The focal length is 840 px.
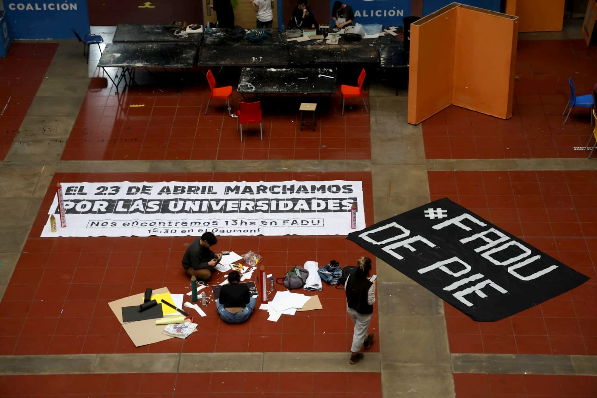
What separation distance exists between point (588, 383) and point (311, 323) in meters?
4.19

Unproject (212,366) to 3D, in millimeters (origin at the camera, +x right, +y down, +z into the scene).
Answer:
(-1290, 2509, 12547)

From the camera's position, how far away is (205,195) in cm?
1605

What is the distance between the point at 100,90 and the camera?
1939 centimetres

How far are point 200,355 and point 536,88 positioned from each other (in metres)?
10.4

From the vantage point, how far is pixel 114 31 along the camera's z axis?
21.7 metres

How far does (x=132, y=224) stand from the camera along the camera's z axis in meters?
15.4

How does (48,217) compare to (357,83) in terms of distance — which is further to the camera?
(357,83)

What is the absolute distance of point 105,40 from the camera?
21.2 meters

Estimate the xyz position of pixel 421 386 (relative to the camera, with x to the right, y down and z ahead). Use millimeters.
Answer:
(1790, 2715, 12148)

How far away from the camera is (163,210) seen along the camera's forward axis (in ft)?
51.5

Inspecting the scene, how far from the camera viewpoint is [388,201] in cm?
1575

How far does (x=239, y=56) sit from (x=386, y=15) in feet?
14.1

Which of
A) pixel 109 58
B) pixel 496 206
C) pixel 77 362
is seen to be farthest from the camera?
pixel 109 58

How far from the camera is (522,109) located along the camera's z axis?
1827cm

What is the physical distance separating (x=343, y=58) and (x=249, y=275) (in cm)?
675

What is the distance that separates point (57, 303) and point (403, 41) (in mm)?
9965

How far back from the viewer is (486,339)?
12.8m

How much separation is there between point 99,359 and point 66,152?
6059mm

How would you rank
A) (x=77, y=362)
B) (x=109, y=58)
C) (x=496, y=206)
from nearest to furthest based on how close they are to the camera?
(x=77, y=362) → (x=496, y=206) → (x=109, y=58)

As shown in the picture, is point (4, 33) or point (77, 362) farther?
point (4, 33)

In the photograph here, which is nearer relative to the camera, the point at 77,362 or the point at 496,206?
the point at 77,362

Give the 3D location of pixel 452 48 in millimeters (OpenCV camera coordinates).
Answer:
(3291, -3205, 17875)
